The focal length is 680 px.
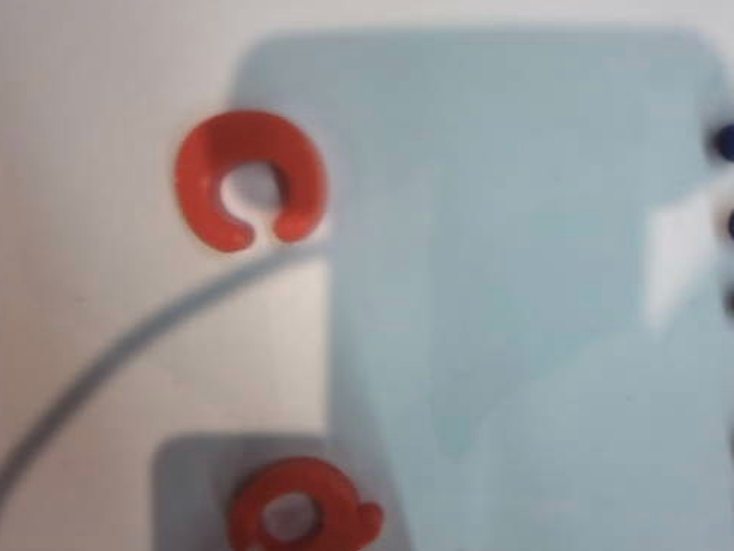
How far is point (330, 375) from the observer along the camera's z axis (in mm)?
118

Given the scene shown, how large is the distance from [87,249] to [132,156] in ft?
0.058

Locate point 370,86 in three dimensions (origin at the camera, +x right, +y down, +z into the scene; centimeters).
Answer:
(0.1, -3.1, 11.2)

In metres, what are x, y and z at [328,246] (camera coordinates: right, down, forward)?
(-0.006, -0.005, 0.115)

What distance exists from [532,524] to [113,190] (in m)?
0.092

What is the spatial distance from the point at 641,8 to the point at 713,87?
17mm

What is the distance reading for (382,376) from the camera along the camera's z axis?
4.59 inches

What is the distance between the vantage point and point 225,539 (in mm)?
123

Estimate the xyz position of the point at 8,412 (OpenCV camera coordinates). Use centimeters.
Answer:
(-6.3, 2.4, 12.5)

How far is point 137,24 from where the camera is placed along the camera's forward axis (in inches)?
4.52

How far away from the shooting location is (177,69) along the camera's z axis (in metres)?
0.115

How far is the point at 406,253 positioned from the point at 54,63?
0.214 feet

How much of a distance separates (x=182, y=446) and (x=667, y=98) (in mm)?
100

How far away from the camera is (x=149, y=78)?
0.116 metres

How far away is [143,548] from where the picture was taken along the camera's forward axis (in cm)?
12.5

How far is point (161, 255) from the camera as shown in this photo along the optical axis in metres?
0.119

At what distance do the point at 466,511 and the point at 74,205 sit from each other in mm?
85

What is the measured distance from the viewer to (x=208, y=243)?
0.115 m
